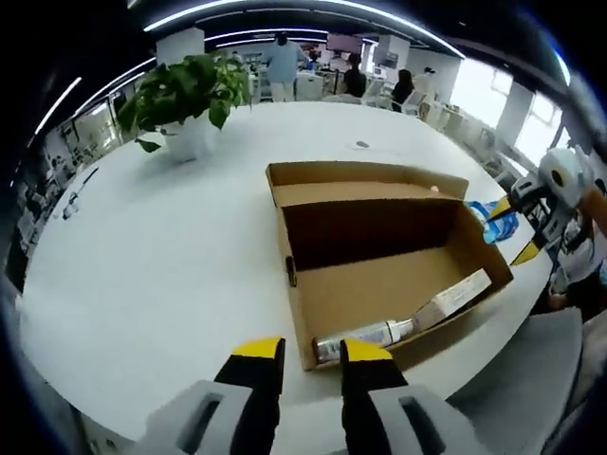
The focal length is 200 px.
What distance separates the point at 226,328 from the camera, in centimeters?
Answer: 20.5
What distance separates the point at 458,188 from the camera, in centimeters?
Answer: 26.5
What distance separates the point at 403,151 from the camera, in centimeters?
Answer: 53.8
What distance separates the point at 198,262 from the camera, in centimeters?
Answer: 25.4
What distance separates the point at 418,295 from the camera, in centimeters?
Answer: 24.6
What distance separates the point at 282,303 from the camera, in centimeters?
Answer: 23.2
